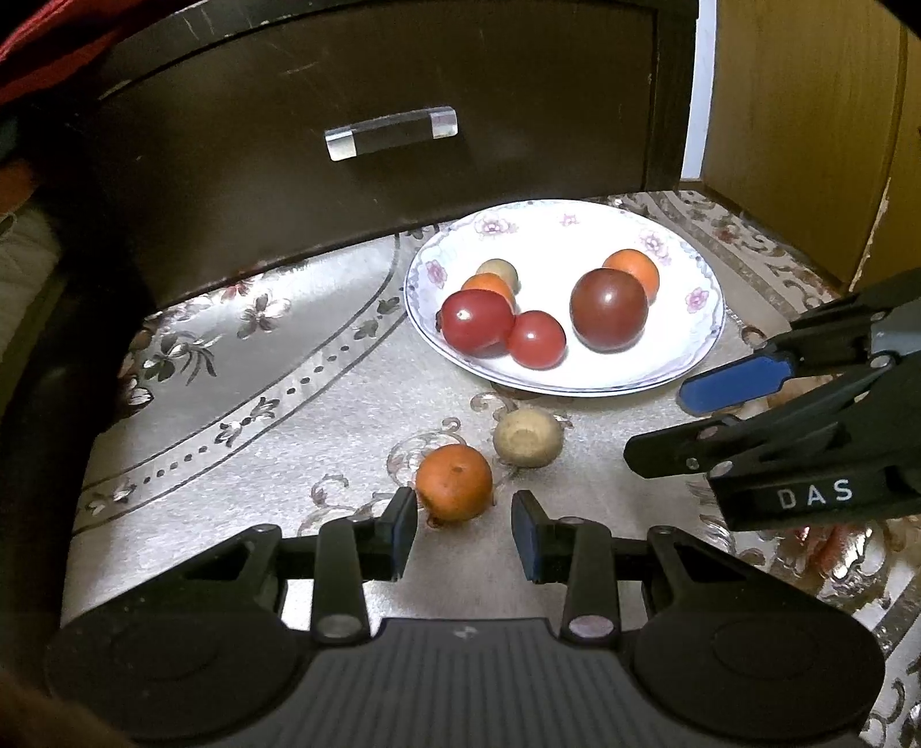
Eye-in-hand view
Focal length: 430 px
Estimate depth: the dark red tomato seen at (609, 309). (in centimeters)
About 19.4 centimeters.
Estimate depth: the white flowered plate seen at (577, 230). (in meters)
About 0.277 meters.
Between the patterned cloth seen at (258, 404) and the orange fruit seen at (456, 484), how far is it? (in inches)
About 5.2 inches.
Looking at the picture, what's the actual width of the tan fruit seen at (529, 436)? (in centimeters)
About 3.0 centimeters.
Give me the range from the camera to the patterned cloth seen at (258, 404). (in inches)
About 8.7 inches.
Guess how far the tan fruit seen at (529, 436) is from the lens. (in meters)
About 0.173 meters.
